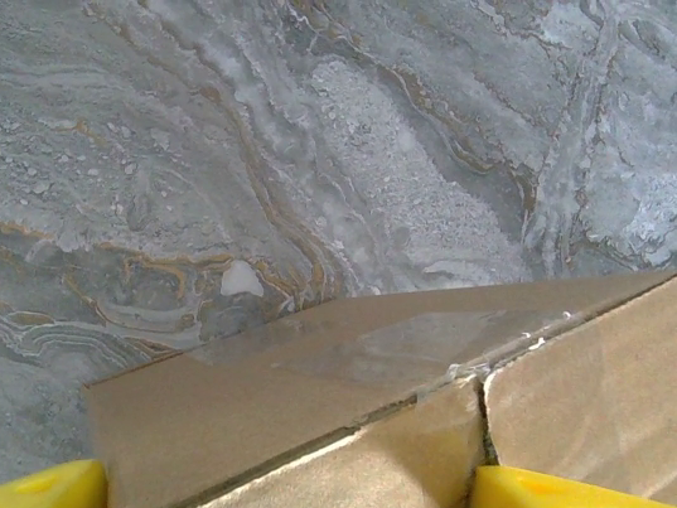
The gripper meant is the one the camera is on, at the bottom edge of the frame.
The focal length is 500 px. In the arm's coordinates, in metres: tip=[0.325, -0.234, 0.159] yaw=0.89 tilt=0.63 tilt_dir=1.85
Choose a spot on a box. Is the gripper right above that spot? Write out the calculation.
Box: at (291, 460)
Where the gripper would land: (286, 489)
Error right in the image ≈ -0.007 m
Error up in the image ≈ 0.010 m
Image right, in the arm's axes = (cos(yaw), sin(yaw)) = (cos(0.89), sin(0.89)) = (0.629, 0.777)
Image up, in the arm's axes = (-sin(yaw), cos(yaw)) = (-0.777, 0.629)
Move = error right × image right + error up × image up = -0.007 × (0.629, 0.777) + 0.010 × (-0.777, 0.629) = (-0.012, 0.001) m
Target = tip + move = (0.325, -0.234) + (-0.012, 0.001) = (0.313, -0.233) m
Distance to move = √((-0.012)² + 0.001²) = 0.012 m
Lined up (within 0.02 m)? 0.012 < 0.02, so yes
